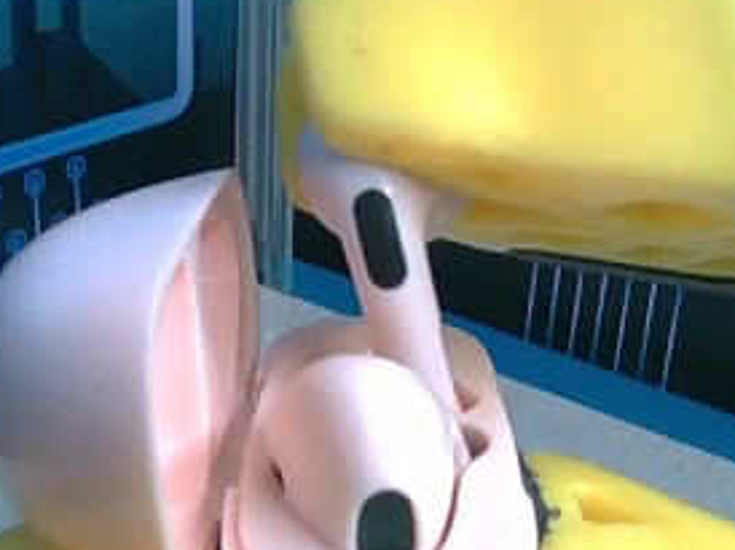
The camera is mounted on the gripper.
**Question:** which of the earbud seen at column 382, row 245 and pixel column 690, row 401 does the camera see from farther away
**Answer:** My answer is pixel column 690, row 401.

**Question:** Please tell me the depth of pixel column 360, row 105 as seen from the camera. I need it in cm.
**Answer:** The depth is 7.6 cm.

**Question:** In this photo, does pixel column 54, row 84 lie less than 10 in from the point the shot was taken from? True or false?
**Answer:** False

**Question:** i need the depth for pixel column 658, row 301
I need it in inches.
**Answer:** That's 29.5 in.

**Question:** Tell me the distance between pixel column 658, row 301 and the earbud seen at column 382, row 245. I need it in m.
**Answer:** Around 0.702 m, point to point.

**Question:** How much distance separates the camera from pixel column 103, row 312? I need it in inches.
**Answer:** Estimated at 2.5 in.

